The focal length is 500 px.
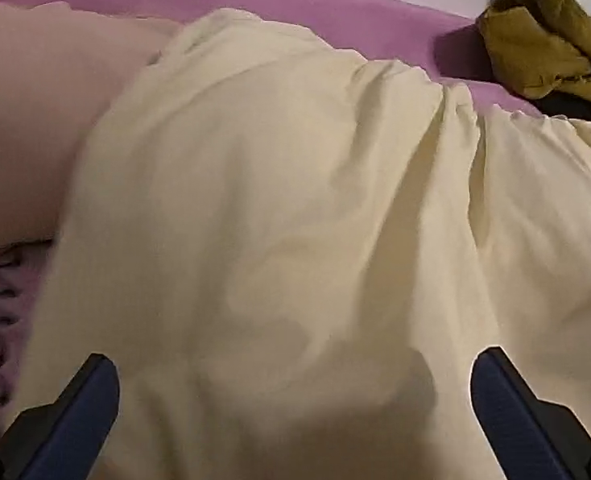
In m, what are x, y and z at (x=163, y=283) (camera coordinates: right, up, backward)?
(-0.037, -0.012, -0.134)

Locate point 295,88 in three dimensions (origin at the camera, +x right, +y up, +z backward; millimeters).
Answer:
(0, 61, -194)

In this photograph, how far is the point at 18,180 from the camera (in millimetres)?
181

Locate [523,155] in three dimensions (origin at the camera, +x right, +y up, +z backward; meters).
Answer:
(0.125, 0.045, -0.247)

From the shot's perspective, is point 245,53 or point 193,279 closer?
point 193,279

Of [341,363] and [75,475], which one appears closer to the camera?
[75,475]

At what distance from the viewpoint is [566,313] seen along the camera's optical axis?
0.618 ft

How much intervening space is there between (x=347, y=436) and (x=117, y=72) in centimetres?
16.6

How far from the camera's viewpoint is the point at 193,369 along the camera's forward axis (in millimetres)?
124

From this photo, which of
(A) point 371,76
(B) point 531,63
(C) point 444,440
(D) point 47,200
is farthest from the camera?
(B) point 531,63

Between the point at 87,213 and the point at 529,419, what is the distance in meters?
0.128

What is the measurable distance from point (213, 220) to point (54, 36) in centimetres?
12.2

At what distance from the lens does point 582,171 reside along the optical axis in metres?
0.254

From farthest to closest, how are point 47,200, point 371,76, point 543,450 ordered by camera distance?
1. point 371,76
2. point 47,200
3. point 543,450

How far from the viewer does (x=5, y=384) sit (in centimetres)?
16.0

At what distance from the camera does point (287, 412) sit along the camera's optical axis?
122mm

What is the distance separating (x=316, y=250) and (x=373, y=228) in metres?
0.029

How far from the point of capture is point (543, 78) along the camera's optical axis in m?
0.395

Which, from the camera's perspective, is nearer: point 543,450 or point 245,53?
point 543,450

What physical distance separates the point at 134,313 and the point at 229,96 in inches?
3.44

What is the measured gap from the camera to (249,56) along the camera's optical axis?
0.205 meters

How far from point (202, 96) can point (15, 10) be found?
118 millimetres

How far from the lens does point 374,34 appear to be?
0.430m
